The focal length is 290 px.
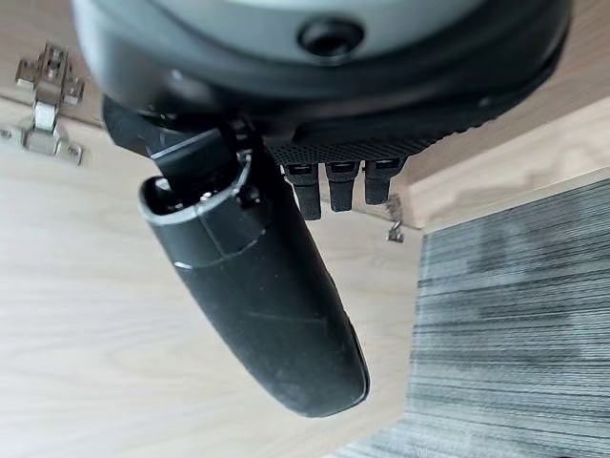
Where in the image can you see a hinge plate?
(44, 100)

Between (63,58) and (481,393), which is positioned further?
(481,393)

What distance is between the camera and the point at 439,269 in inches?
27.91

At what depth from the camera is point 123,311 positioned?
29.6 cm

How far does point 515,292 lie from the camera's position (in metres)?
0.586

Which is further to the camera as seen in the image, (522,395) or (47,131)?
(522,395)

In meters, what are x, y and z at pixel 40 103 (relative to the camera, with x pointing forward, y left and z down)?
(0.261, 0.241, -0.123)

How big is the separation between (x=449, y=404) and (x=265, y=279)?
0.776 meters

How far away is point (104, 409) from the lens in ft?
0.937

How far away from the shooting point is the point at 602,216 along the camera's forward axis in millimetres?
497

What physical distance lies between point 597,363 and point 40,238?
2.625 feet

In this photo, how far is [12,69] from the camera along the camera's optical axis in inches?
10.09

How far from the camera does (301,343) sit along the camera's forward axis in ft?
0.256

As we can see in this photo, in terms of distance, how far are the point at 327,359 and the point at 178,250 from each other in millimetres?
52

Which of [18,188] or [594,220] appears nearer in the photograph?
[18,188]

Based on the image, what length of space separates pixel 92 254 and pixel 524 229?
718mm

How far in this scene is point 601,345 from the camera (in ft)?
1.580

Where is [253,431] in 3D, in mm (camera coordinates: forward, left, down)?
(388, 69, 260)
